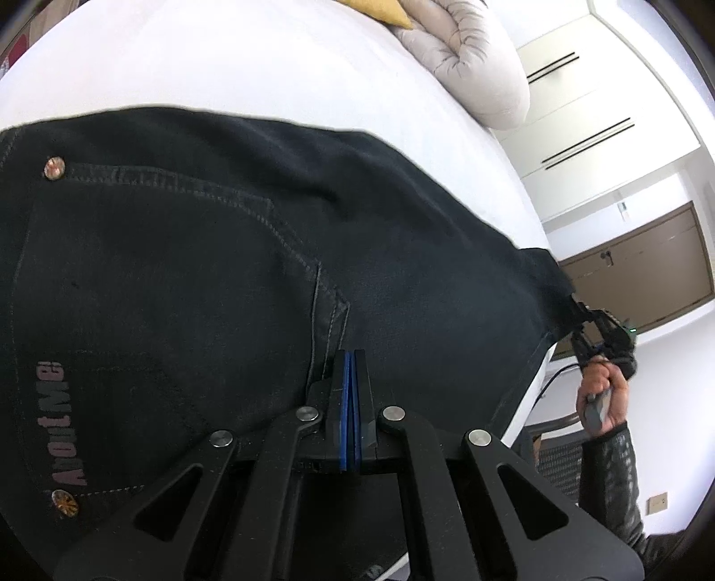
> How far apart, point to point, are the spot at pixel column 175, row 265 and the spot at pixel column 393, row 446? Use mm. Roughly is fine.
94 mm
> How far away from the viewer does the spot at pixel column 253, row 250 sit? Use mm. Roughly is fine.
107 mm
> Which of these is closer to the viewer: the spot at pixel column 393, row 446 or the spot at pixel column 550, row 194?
the spot at pixel column 393, row 446
